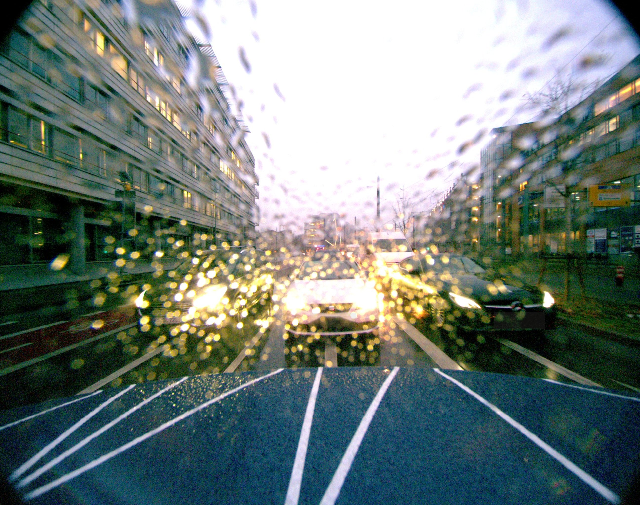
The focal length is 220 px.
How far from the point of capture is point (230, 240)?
35.1 meters

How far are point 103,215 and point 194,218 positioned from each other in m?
8.40

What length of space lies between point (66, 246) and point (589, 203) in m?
38.7

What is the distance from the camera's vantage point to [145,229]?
1688 cm

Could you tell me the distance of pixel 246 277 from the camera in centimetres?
531

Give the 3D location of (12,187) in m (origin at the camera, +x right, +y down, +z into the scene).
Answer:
(-11.98, -2.62, 8.74)

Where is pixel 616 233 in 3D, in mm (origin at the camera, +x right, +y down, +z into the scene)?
(38430, -2766, 29242)

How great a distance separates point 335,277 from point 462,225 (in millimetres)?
76720

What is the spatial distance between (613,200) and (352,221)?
127 ft

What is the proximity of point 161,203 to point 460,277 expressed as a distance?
19.9 metres

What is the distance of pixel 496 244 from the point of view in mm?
51786

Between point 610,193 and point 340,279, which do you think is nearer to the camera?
point 340,279

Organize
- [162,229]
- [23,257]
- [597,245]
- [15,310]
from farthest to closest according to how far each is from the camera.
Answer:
1. [597,245]
2. [162,229]
3. [23,257]
4. [15,310]

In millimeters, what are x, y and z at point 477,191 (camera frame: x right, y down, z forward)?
(45914, -18449, 65856)

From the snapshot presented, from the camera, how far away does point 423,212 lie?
959 inches

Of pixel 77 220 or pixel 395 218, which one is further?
pixel 395 218

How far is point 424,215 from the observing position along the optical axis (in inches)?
1114

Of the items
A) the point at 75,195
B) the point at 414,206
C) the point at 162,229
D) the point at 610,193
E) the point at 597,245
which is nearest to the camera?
the point at 75,195

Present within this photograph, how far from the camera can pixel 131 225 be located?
36.8 feet

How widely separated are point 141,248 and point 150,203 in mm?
3677

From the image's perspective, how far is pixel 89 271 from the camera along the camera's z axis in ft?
40.2

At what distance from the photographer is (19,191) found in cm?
946

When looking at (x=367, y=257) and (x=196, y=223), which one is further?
(x=196, y=223)
